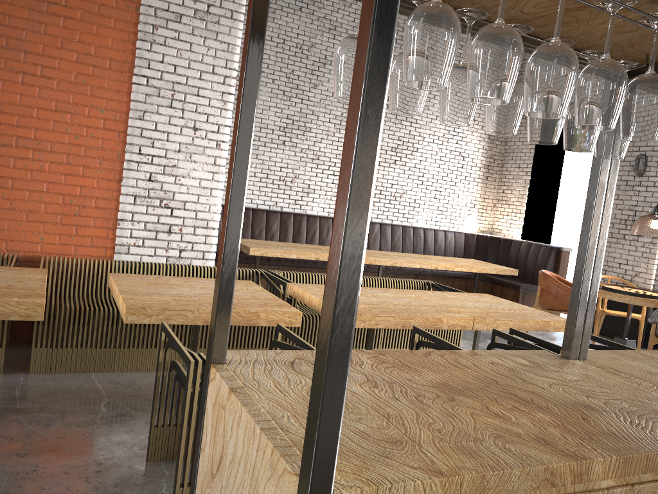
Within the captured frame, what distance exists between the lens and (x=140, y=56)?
455 centimetres

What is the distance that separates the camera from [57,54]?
433cm

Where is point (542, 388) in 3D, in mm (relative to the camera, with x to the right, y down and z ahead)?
(551, 397, 1475)

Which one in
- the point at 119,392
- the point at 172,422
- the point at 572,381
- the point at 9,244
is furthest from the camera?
the point at 9,244

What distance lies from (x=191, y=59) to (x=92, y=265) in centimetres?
186

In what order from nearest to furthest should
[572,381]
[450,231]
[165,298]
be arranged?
1. [572,381]
2. [165,298]
3. [450,231]

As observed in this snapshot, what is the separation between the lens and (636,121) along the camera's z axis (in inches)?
49.1

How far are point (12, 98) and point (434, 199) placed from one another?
739 cm

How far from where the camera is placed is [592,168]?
1824 millimetres

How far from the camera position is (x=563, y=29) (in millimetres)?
1490

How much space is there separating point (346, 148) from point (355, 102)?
0.21 feet

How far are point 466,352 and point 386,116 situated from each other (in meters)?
8.26

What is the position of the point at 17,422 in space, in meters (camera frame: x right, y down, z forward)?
(-1.72, 1.03, 3.14)

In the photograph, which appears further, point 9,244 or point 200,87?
point 200,87

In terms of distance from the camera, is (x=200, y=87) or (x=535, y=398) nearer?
(x=535, y=398)

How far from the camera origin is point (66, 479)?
265 centimetres

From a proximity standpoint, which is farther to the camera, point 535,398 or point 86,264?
point 86,264

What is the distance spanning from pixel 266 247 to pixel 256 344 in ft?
7.59

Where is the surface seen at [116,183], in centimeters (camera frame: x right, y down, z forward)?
(-172, -42, 461)

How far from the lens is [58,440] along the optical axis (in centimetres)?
301

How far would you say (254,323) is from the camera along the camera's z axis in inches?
128

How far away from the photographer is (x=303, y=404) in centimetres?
115

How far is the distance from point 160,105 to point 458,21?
4070 millimetres
